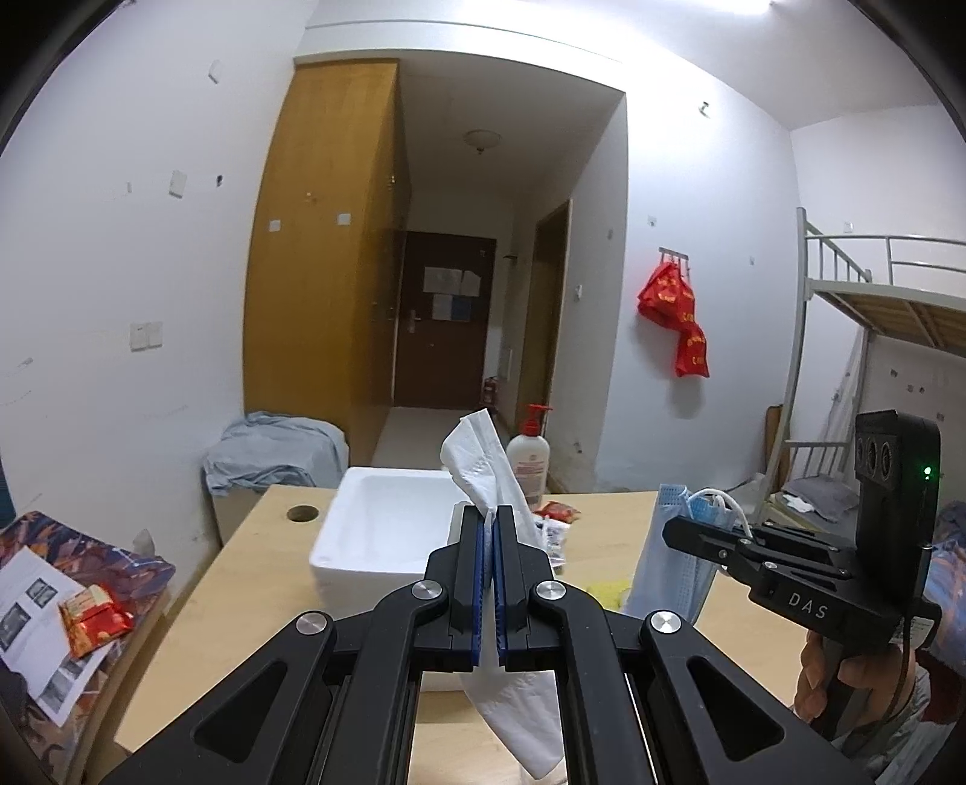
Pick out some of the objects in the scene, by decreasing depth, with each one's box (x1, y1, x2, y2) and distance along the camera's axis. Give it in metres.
1. fire extinguisher: [481, 377, 497, 408], 4.277 m
2. printed white paper: [432, 293, 453, 321], 4.115 m
3. printed white paper: [459, 271, 481, 297], 4.091 m
4. brown door: [394, 232, 496, 409], 4.045 m
5. printed white paper: [423, 267, 463, 295], 4.015 m
6. brown door: [516, 202, 570, 424], 2.943 m
7. red plastic bag: [674, 323, 709, 378], 1.738 m
8. red plastic bag: [638, 255, 682, 329], 1.590 m
9. wooden wardrobe: [244, 60, 409, 465], 1.522 m
10. grey cloth: [203, 411, 348, 496], 1.355 m
11. red snack packet: [536, 501, 581, 524], 0.624 m
12. white plastic bin: [310, 467, 469, 691], 0.402 m

